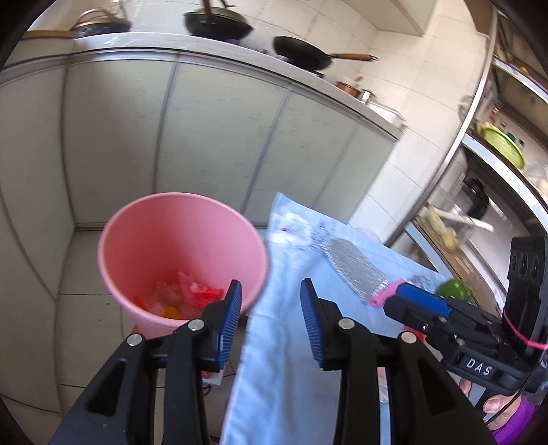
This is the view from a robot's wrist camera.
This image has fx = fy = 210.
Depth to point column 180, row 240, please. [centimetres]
I'd say 36 centimetres.
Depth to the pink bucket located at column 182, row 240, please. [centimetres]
It's roughly 36 centimetres from the lens.
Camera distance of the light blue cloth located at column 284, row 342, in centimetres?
The depth is 21 centimetres.
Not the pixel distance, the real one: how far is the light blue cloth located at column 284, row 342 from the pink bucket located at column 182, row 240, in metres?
0.26 metres or so.
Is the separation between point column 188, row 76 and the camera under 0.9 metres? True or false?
True
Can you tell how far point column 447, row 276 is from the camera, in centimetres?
It's roughly 50 centimetres from the lens.
